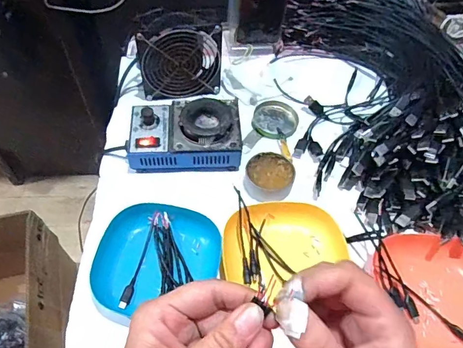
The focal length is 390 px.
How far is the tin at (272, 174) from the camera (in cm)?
51.8
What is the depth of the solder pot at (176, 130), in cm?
54.0
